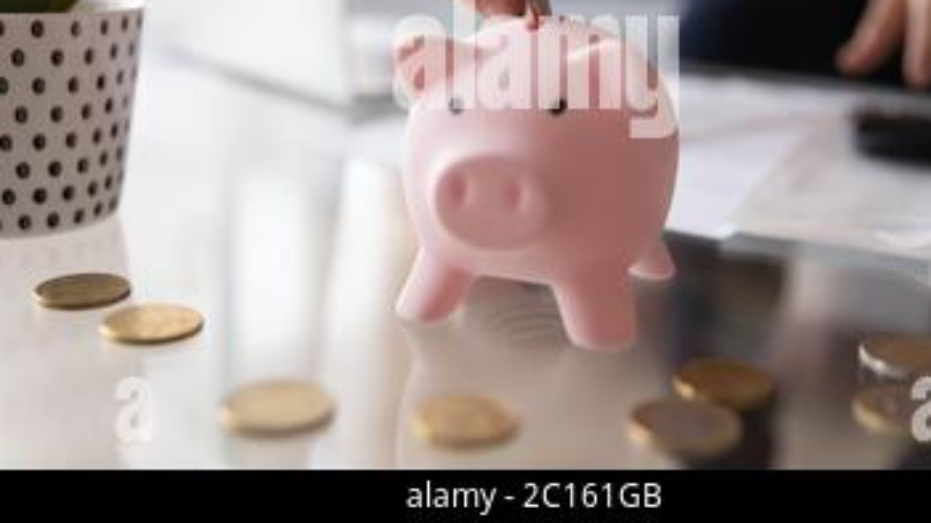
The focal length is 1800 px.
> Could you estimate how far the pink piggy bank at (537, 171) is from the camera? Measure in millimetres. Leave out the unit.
493
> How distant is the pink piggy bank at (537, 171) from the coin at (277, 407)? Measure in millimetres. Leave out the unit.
94
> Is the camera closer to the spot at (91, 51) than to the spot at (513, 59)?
no
